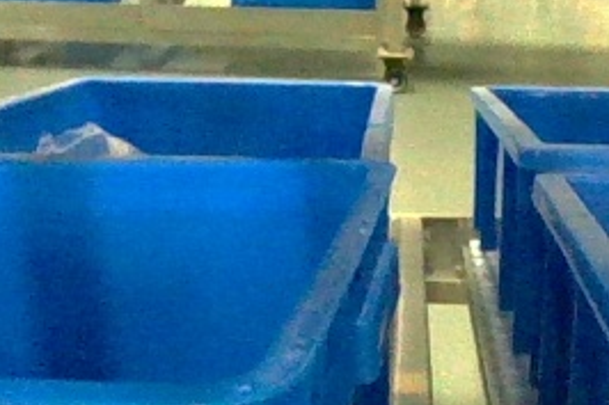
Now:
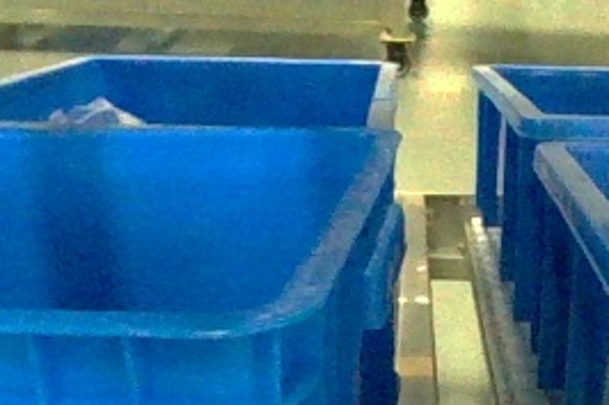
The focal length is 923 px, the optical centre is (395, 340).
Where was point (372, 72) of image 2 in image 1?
[367, 93]
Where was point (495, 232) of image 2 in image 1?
[493, 256]
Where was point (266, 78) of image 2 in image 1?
[261, 100]
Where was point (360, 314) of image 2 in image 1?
[351, 369]
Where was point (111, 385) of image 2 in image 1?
out of view
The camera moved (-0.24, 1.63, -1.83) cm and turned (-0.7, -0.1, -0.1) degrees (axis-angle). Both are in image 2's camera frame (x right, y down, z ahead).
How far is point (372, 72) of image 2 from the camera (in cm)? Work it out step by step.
Match in image 1: (367, 93)
Lens distortion: small
Without the rotation = (367, 93) rotated by (0.7, 0.1, 0.1) degrees = (369, 81)
Shift in y = 81 − 72 = 9 px, too small to triangulate
Depth ≈ 102.6 cm
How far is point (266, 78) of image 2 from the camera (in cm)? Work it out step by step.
Match in image 1: (261, 100)
Lens distortion: small
Without the rotation = (261, 100) rotated by (0.7, 0.1, 0.1) degrees = (263, 88)
Shift in y = 88 − 78 = 10 px
Pixels from centre = 88 − 340 = -252 px
Depth = (focal length × move down − pixels from centre × move ahead) / shift = (923 × 1.63 − (-252) × (-1.83)) / 10 = (1504.49 − 461.16) / 10 = 1043.33 / 10 = 104.3 cm
